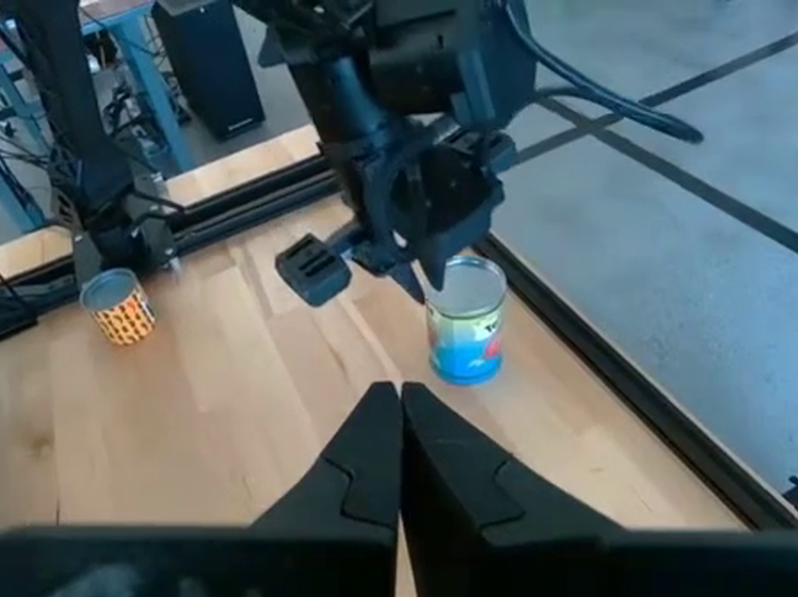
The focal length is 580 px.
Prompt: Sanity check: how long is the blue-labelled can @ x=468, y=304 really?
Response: about 11.4 cm

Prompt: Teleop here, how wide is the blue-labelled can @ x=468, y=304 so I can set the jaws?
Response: about 5.9 cm

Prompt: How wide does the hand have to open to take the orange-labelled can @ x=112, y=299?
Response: about 5.5 cm

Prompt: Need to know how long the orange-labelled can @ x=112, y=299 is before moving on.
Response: about 8.5 cm

